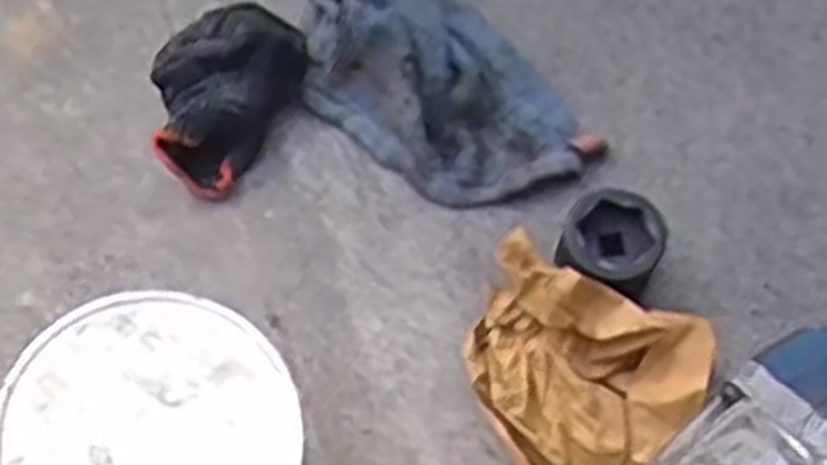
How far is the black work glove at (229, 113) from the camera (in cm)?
65.2
